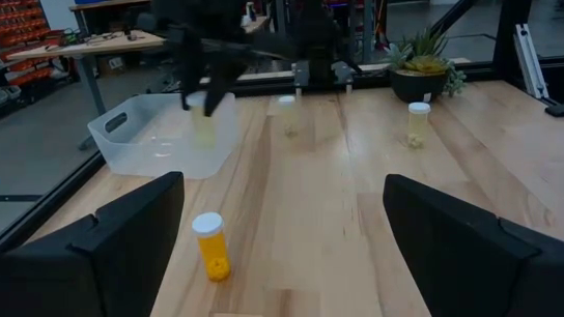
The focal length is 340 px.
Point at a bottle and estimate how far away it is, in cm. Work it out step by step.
Position in the image: (208, 223)
Edges: (200, 250), (225, 242)
Apparent size = √((225 - 200)² + (250 - 242)²) = 26 px
Real size ≈ 2.2 cm
Depth = focal length · real size / apparent size = 340 · 2.2 / 26 = 28.8 cm
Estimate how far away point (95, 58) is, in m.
4.47
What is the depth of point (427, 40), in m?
0.63
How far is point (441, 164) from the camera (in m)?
0.43
